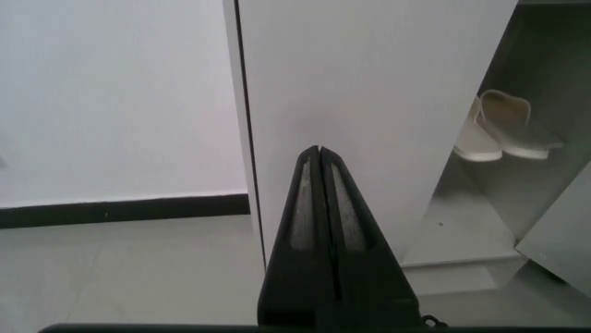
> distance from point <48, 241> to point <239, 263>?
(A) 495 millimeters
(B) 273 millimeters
(A) 495 millimeters
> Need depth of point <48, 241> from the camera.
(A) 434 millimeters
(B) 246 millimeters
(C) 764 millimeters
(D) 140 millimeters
(C) 764 millimeters
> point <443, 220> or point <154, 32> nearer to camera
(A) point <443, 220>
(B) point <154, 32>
(B) point <154, 32>
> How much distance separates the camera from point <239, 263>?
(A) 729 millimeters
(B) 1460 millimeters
(A) 729 millimeters
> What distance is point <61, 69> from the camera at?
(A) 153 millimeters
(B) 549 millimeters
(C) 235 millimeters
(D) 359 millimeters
(B) 549 millimeters
